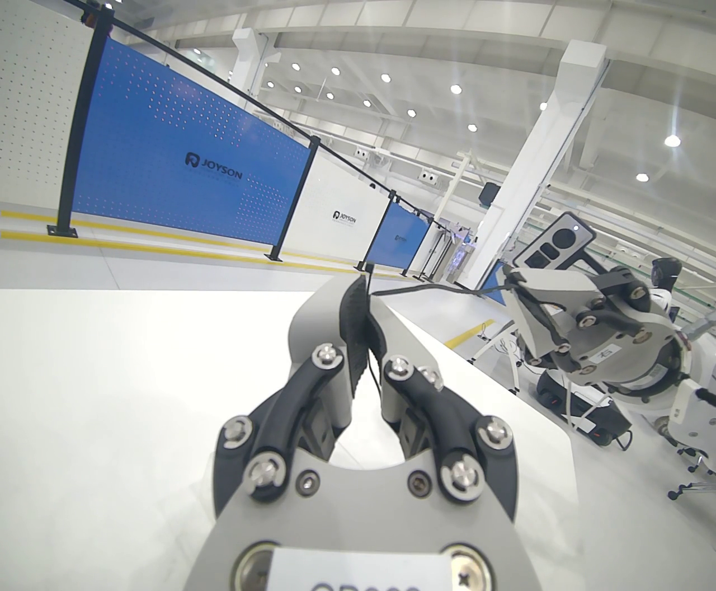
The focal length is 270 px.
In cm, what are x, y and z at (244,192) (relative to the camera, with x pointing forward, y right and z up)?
(215.5, -98.4, 84.1)

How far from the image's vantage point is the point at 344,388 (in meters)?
0.10

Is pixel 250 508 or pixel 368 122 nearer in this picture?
pixel 250 508

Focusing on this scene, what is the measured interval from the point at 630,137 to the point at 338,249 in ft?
20.99

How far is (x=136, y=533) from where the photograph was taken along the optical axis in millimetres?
166

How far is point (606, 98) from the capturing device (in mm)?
4455

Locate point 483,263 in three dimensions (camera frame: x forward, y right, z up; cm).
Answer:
(627.6, 278.9, 74.0)

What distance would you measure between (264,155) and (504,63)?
17.941 feet

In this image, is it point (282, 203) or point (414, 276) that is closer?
point (282, 203)

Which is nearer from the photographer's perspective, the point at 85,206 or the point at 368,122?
the point at 85,206

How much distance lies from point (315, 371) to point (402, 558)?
0.06 m

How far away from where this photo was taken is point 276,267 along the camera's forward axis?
2678mm

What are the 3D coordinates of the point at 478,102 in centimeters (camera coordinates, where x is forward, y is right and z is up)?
(588.6, 258.4, 438.5)

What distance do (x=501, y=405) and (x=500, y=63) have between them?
6.67 meters

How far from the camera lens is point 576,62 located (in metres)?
3.78

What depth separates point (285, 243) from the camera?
2803 millimetres

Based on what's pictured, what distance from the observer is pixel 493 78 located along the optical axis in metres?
5.10

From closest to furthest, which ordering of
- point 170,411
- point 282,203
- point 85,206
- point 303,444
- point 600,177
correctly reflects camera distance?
point 303,444 → point 170,411 → point 85,206 → point 282,203 → point 600,177

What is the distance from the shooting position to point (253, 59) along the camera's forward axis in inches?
237.11

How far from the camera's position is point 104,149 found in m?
1.42

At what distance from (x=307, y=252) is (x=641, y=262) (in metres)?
7.90

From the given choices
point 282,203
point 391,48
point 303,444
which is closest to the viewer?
point 303,444

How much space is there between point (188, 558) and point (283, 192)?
2570 millimetres
